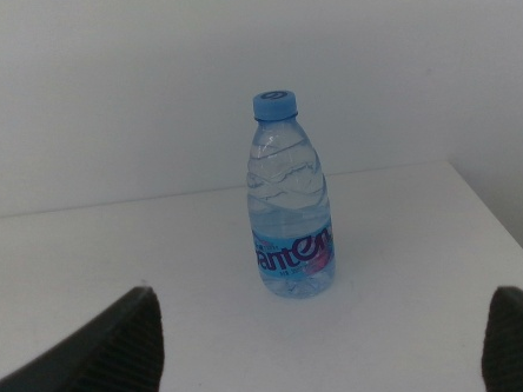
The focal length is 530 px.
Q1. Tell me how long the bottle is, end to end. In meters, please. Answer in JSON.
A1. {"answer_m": 0.167}

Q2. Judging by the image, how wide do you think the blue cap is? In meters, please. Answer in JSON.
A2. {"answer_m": 0.030}

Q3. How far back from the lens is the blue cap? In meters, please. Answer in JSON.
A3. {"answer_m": 0.376}

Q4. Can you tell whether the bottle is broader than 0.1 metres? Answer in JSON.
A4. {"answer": false}

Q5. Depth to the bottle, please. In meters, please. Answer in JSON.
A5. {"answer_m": 0.397}

